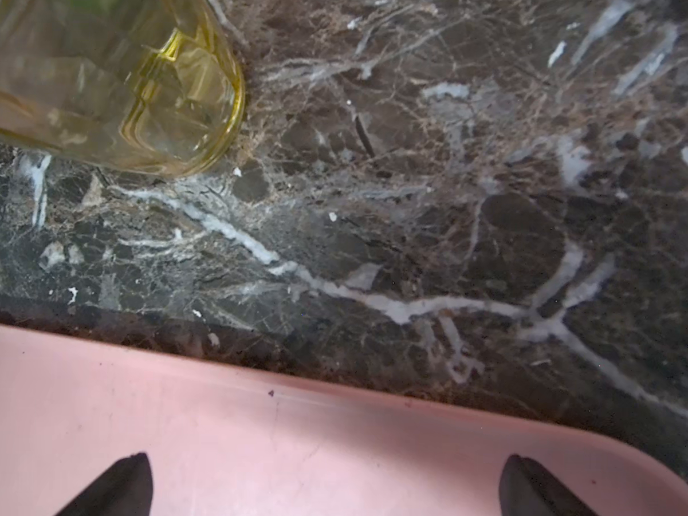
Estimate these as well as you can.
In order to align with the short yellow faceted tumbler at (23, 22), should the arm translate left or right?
left
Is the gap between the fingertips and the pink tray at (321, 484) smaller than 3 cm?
no
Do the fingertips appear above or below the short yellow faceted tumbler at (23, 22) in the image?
below
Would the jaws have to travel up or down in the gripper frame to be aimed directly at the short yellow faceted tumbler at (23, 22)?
up
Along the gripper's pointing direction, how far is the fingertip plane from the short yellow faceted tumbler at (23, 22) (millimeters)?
30 mm
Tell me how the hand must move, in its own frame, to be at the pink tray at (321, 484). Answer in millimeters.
1 mm to the right, then 38 mm down, then 25 mm forward
